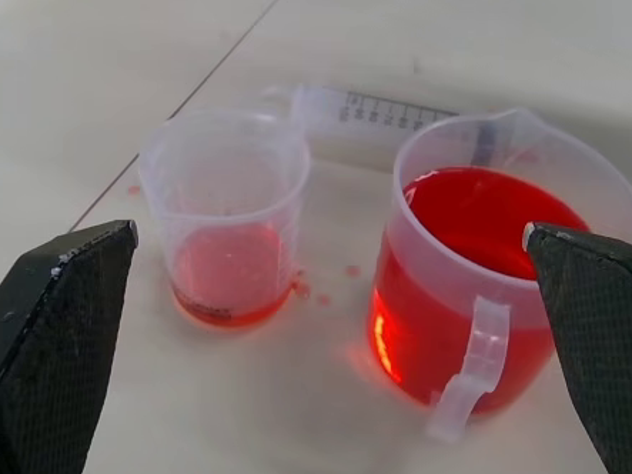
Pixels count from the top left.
From the camera, how far is the surface at <191, 399>? 0.249 metres
Compare the surface at <472, 290> with the surface at <598, 351>: which one is closer to the camera? the surface at <598, 351>
Which is closer: the surface at <385, 419>, the surface at <9, 390>? the surface at <9, 390>
